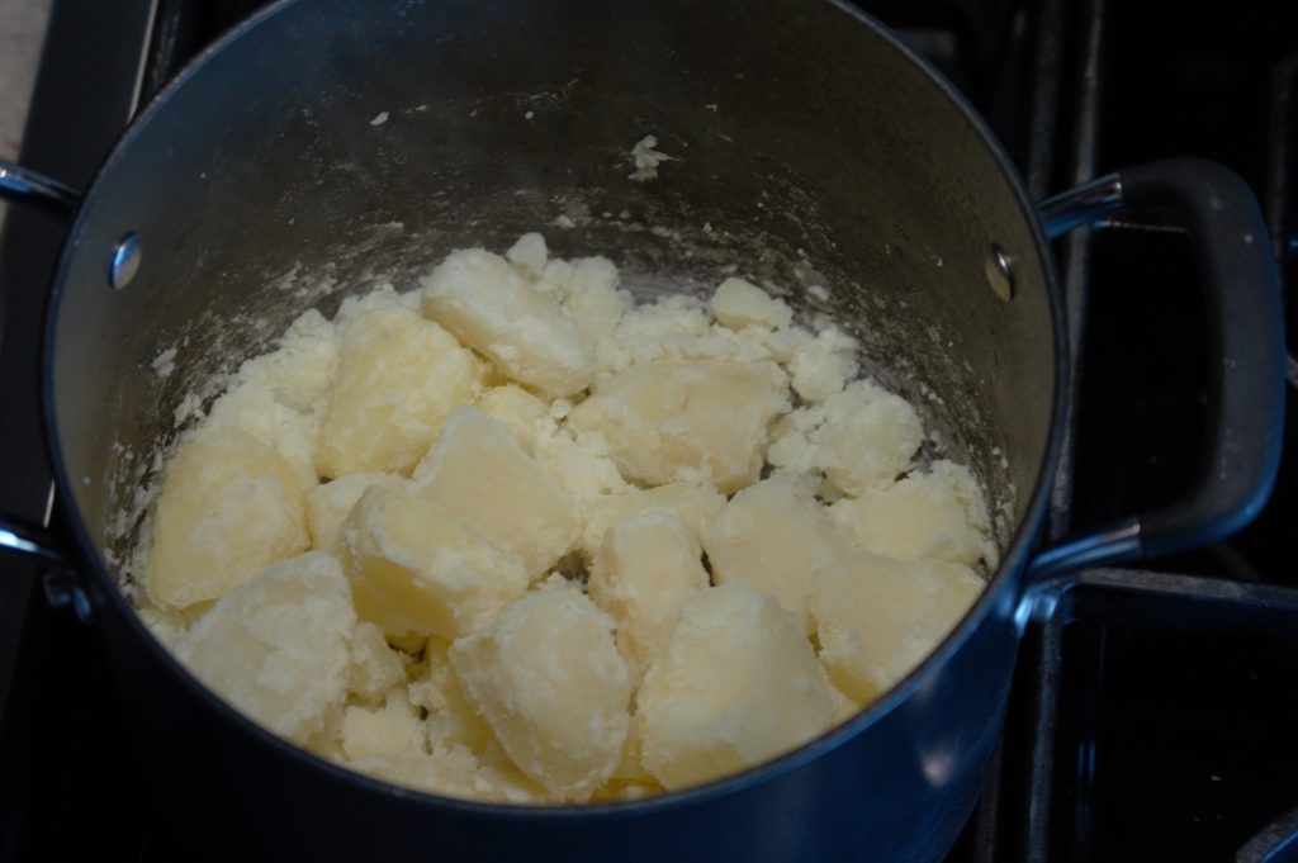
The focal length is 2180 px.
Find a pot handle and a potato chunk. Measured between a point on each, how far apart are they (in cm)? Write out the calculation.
Pot handle: at (1232, 345), depth ≈ 46.3 cm
Potato chunk: at (686, 420), depth ≈ 58.2 cm
Gap across the image ≈ 11.5 cm
Depth gap = 58.2 - 46.3 = 11.9 cm
Distance = √(gap across the image² + depth gap²) = √(11.5² + 11.9²) = 16.5 cm
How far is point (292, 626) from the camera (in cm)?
50.4
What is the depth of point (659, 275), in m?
0.649
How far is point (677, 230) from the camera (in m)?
0.640
